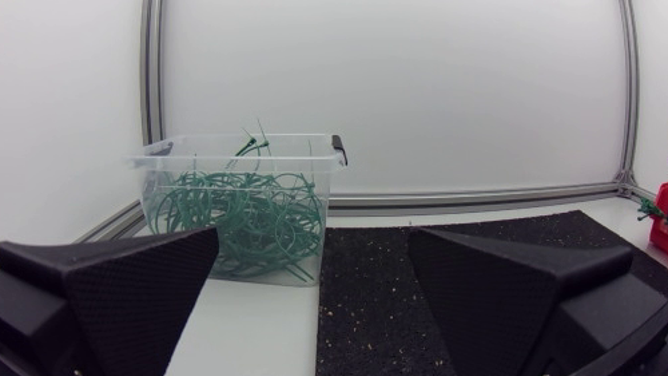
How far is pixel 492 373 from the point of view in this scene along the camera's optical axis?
0.060m

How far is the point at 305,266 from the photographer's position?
37.5 cm

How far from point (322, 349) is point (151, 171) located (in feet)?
0.920

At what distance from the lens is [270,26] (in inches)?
21.22

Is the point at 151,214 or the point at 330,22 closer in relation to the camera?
the point at 151,214

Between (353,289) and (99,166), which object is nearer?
(353,289)

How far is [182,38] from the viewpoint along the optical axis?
53.5cm

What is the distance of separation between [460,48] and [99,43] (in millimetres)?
711

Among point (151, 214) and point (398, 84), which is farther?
point (398, 84)

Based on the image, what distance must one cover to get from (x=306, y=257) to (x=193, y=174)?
0.554 feet

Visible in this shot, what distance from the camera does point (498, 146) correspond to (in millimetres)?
632

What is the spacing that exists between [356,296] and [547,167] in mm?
636

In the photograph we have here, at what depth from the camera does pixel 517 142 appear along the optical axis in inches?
24.83

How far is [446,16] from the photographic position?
53.8 centimetres

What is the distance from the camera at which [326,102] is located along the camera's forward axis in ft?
1.944

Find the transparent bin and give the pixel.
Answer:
[231, 141]

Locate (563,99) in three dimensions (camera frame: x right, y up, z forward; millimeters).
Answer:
(605, 206, 600)

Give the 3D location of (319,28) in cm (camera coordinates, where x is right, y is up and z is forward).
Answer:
(-2.5, 31.5, 54.4)
